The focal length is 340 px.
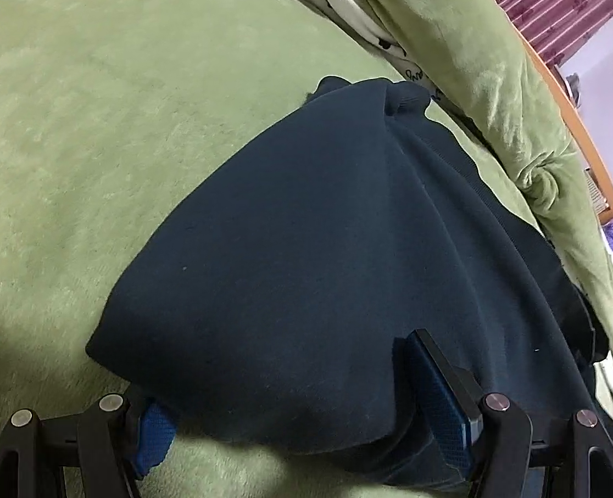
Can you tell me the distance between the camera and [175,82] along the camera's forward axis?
17.3 cm

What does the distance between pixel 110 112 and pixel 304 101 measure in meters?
0.149

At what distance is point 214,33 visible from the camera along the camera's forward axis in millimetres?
226

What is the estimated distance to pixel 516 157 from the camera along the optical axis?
19.53 inches

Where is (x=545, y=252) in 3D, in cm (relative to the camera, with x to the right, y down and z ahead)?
(23.4, 0.3, 27.2)

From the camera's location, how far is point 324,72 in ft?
0.970

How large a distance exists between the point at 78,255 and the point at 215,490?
0.311 ft

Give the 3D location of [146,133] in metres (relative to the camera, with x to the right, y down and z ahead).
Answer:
(-0.078, -0.056, 0.145)

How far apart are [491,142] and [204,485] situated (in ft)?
1.948

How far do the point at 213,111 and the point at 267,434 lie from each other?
16.8cm

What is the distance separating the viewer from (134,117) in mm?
145

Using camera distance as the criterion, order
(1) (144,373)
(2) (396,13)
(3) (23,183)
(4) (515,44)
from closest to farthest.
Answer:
(1) (144,373)
(3) (23,183)
(2) (396,13)
(4) (515,44)

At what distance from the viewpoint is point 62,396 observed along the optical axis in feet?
0.255

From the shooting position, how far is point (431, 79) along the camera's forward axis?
1.473 ft

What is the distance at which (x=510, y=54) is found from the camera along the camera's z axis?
0.407 m

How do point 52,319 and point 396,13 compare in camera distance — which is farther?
point 396,13

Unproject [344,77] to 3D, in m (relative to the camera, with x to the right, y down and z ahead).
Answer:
(0.039, -0.178, 0.319)

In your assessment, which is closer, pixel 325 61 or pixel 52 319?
pixel 52 319

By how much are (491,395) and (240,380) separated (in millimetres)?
64

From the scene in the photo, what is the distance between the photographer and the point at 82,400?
8.1 centimetres

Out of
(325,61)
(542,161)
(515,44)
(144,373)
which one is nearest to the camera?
(144,373)

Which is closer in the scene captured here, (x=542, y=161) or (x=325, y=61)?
(x=325, y=61)

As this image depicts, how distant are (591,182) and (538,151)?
110.8 cm
